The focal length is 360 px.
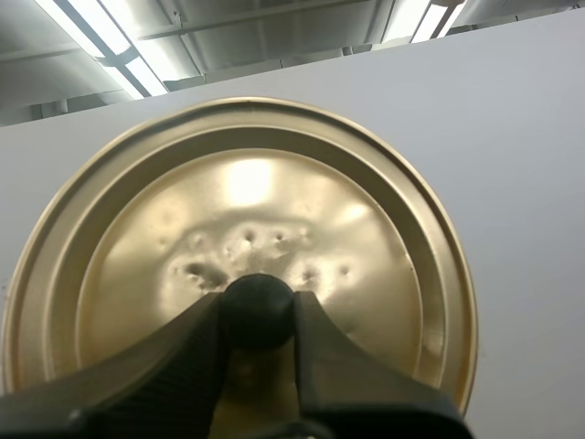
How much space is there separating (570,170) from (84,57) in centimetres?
231.9

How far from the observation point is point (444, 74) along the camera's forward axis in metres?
0.436

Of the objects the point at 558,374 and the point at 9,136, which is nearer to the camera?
the point at 558,374

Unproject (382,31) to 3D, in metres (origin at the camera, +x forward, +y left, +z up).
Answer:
(1.876, -0.444, 0.995)

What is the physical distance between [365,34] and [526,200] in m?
1.784

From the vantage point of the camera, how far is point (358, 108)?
16.93 inches

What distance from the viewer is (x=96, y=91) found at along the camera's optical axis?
222.3 cm

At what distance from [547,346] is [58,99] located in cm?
277.4

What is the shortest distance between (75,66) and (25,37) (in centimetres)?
25.9

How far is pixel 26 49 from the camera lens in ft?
6.031

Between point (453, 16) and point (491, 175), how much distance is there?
1.777 metres

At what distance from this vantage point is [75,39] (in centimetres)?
177.9

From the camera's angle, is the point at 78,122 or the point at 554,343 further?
the point at 78,122

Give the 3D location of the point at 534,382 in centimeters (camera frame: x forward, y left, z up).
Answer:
(39.5, -26.4, -18.4)

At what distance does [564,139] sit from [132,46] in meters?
2.046

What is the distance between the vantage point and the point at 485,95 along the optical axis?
428mm

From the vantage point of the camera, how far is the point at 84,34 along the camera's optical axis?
173.7 cm

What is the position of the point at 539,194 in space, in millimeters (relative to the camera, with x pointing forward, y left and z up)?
(401, -275, 28)

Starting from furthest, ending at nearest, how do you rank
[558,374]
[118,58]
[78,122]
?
[118,58]
[78,122]
[558,374]

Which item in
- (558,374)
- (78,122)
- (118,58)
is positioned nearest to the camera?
(558,374)

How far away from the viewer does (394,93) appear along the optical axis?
1.421 ft

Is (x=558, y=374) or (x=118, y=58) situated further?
(x=118, y=58)

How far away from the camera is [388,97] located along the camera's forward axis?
1.417 ft
